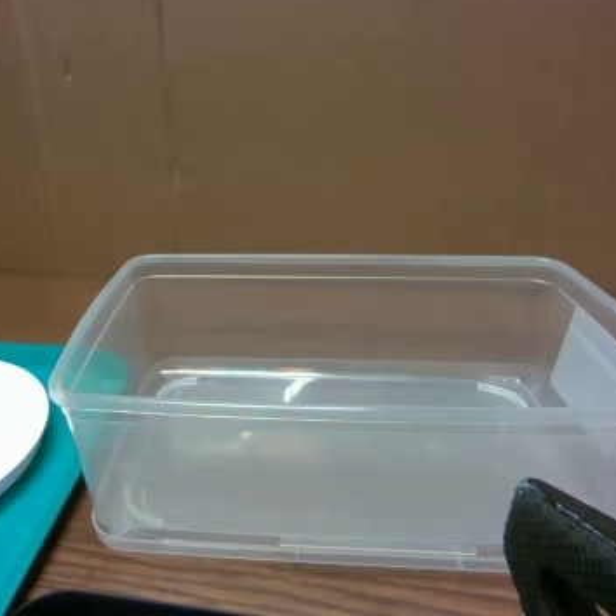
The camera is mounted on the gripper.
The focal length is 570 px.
Which gripper-frame move puts the fingers right at the teal tray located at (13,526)?
1) 5.1 in to the right, 7.2 in up and 6.7 in forward
2) 5.1 in to the right, 7.2 in down and 6.7 in forward
3) 5.1 in to the left, 7.2 in up and 6.7 in forward
4) 5.1 in to the left, 7.2 in down and 6.7 in forward
4
